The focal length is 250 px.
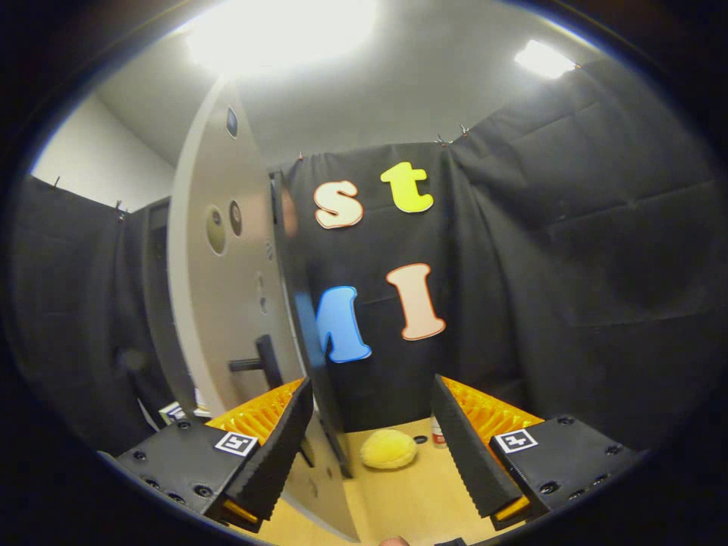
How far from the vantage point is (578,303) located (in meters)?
0.571

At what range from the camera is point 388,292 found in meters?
0.822

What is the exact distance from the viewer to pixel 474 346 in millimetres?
762

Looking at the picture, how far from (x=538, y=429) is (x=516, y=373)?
2.965 ft

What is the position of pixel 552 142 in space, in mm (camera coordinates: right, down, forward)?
(656, -546, 565)

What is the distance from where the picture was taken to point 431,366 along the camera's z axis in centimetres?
77.1

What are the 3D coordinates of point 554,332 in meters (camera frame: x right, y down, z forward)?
(0.641, 0.224, 0.634)

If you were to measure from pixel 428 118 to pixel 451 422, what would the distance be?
4.364 ft

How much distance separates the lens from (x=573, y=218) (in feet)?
1.825

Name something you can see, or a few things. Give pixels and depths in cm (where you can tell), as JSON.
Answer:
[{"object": "wooden floor", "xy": [407, 508]}, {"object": "fuzzy yellow shoe", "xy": [388, 449]}, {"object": "shoe cabinet door", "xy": [218, 288]}, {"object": "dark handle", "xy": [259, 362]}, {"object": "black cloth wall", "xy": [566, 288], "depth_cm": 60.8}]

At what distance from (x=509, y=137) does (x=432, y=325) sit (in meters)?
0.888

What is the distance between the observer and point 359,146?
0.952m

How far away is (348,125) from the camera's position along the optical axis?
98.2 cm

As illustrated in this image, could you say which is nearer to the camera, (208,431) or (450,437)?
(208,431)

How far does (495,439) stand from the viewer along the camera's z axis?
0.062 metres

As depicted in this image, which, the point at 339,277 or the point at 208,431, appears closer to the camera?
the point at 208,431

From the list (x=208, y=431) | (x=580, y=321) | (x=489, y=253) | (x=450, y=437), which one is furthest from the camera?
(x=489, y=253)

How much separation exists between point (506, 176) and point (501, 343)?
2.300ft
